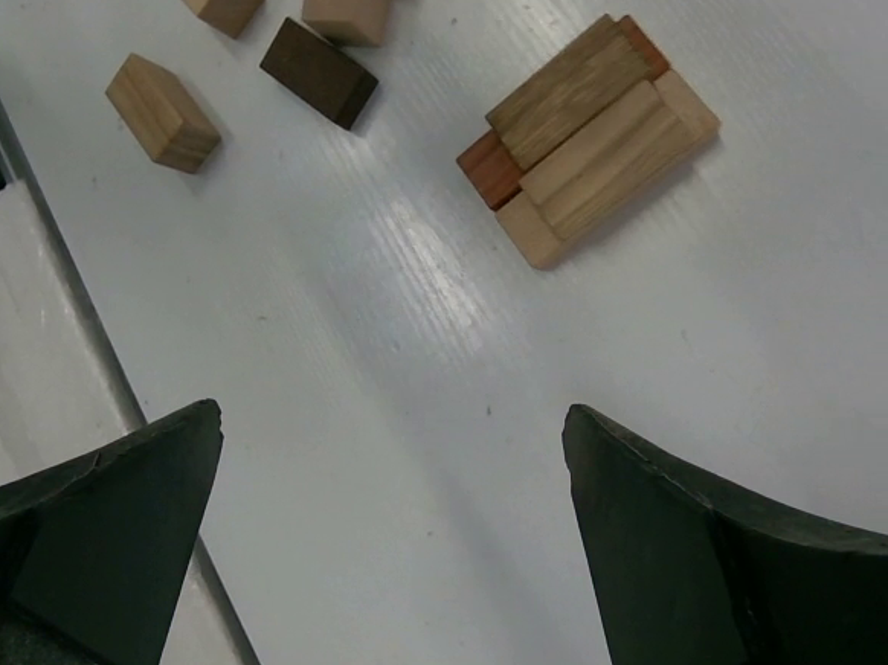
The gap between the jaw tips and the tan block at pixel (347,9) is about twenty-one centimetres.
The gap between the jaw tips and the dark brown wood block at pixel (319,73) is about twenty-one centimetres.
